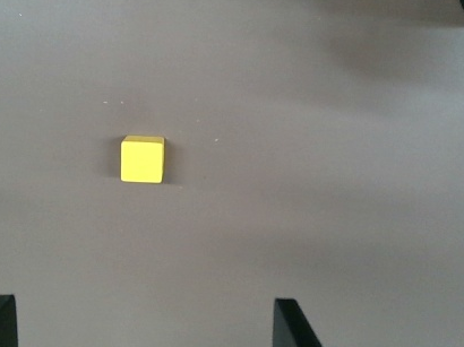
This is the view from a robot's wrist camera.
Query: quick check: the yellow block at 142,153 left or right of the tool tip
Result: Left
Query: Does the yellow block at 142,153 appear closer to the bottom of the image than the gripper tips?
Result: No
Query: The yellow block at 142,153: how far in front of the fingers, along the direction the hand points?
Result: ~36.1 centimetres
